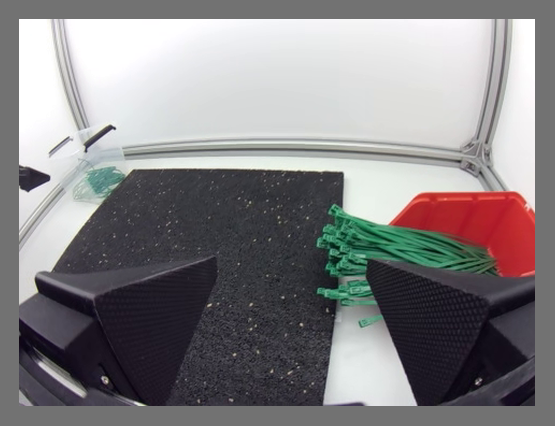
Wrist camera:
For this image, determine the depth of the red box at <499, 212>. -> Approximately 0.249m
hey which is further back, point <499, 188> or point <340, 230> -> Point <499, 188>
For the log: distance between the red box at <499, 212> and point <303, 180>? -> Approximately 0.372m
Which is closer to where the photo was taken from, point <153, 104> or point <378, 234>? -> Point <378, 234>
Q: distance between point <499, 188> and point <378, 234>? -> Approximately 0.382m
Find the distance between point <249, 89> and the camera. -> Approximately 0.546m
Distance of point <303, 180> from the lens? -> Approximately 0.494m
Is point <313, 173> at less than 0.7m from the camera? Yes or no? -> Yes
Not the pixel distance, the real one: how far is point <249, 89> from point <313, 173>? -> Approximately 0.267m
